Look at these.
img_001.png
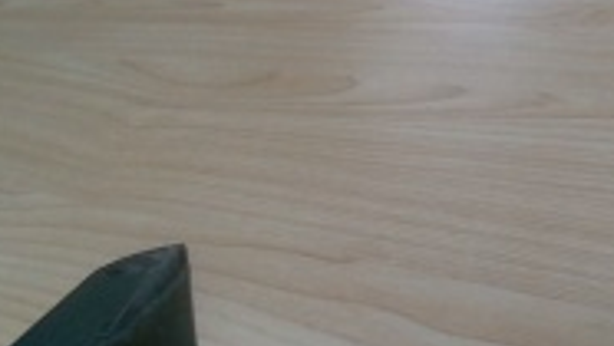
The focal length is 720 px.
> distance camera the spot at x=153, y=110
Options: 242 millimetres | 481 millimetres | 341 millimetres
341 millimetres
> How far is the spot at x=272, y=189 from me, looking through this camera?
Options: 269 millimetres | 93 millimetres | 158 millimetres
269 millimetres
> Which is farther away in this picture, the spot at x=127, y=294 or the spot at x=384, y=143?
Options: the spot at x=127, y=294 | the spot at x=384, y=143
the spot at x=384, y=143
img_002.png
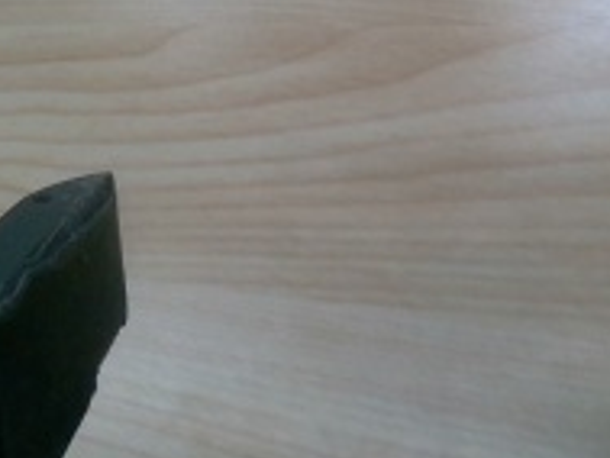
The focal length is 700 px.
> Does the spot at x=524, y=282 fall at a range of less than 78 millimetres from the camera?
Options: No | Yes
No
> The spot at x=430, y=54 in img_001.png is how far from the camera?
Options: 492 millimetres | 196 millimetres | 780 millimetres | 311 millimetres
311 millimetres
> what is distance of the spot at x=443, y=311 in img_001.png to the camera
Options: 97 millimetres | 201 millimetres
201 millimetres
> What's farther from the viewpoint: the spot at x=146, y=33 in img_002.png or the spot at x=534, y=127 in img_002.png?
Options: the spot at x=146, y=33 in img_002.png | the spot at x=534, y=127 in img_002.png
the spot at x=146, y=33 in img_002.png
